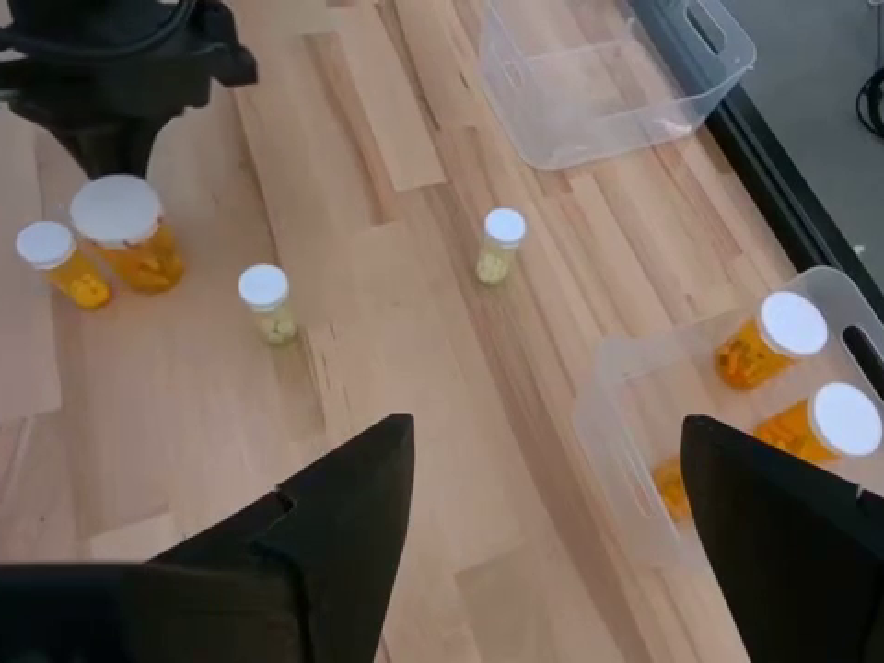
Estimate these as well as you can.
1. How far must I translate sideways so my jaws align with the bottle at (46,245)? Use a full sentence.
The left/right displacement of the bottle at (46,245) relative to the tool tip is 25.7 cm to the left.
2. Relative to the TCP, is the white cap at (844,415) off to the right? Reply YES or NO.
YES
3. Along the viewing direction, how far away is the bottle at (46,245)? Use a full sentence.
From the viewpoint of this photo, the bottle at (46,245) is 32.1 cm away.
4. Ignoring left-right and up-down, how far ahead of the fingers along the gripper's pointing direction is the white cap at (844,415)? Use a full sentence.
Looking down the gripper's axis, the fingertips are behind the white cap at (844,415) by 22.1 cm.
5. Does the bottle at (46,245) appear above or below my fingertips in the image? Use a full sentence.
The bottle at (46,245) appears above the fingertips in the image.
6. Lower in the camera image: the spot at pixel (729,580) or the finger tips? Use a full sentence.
In the camera image, the spot at pixel (729,580) appears lower than the finger tips.
